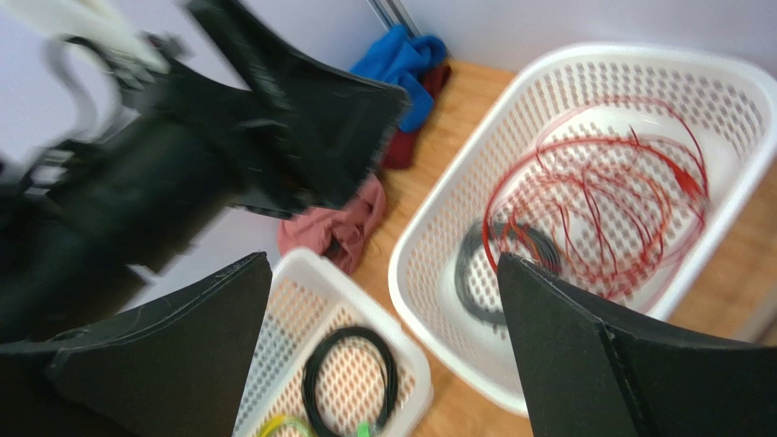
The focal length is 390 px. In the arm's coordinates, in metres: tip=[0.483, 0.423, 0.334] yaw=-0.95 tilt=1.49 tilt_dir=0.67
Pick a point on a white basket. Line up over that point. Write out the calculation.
White basket: at (719, 90)
Going straight down, the gripper lands at: (552, 391)
Gap right in the image ≈ 0.209 m
Gap up in the image ≈ 0.218 m
Image right, in the arm's axes = (cos(yaw), sin(yaw)) = (cos(-0.95), sin(-0.95)) = (0.582, -0.813)
Image up, in the arm's axes = (-sin(yaw), cos(yaw)) = (0.813, 0.582)
Move = gap right * image right + gap up * image up = 0.209 * (0.582, -0.813) + 0.218 * (0.813, 0.582) = (0.299, -0.043) m
Target = tip + move = (0.483, 0.423) + (0.299, -0.043) = (0.782, 0.380) m
Distance to move = sqrt(0.299^2 + (-0.043)^2) = 0.302 m
Lined up already (within 0.02 m)? 0.302 >= 0.02, so no
